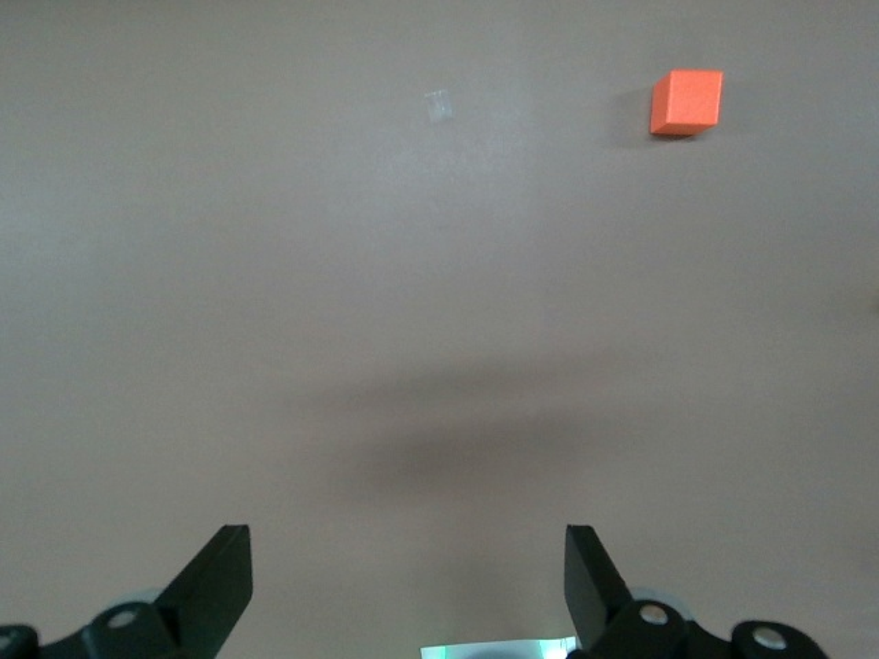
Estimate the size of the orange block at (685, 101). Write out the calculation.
Physical size ≈ 6.1 cm
Edges: (653, 100), (720, 104)
Size in the image = √((720 - 653)² + (104 - 100)²) = 67 px
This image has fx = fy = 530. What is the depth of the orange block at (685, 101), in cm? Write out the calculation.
Depth = focal length × physical size / size in the image = 530 × 6.1 / 67 = 48.3 cm
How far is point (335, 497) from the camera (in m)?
0.630
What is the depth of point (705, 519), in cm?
62.1
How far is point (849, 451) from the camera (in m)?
0.601
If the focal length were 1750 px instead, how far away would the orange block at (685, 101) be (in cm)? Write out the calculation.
Depth = focal length × physical size / size in the image = 1750 × 6.1 / 67 = 159.3 cm
